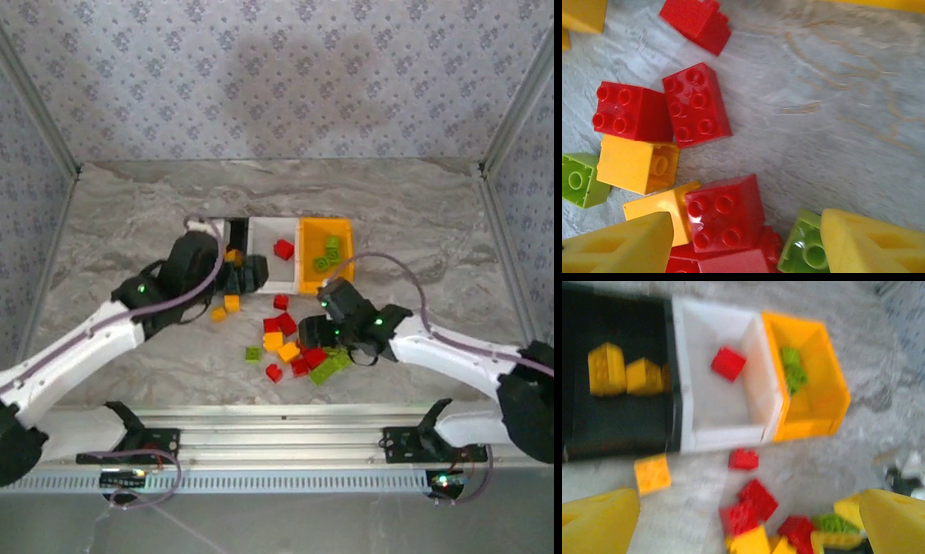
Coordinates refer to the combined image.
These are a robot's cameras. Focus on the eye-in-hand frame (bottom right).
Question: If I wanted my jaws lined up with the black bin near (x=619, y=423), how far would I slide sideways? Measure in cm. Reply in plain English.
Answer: The left-right offset of the black bin near (x=619, y=423) with respect to the end effector is 15.5 centimeters left.

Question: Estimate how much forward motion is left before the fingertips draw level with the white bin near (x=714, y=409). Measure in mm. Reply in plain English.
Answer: Along where the gripper points, the separation between its tips and the white bin near (x=714, y=409) is 226 millimeters.

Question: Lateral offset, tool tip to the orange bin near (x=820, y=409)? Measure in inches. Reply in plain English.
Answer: Laterally, the orange bin near (x=820, y=409) lies away from the gripper tips by 4.7 inches right.

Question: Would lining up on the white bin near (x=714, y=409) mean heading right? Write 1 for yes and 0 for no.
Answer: 0

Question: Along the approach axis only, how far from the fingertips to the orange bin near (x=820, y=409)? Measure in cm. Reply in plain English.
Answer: The forward distance from the fingertips along the tool axis to the orange bin near (x=820, y=409) is 27.5 centimeters.

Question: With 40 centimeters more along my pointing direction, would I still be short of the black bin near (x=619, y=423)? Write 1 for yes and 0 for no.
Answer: 0

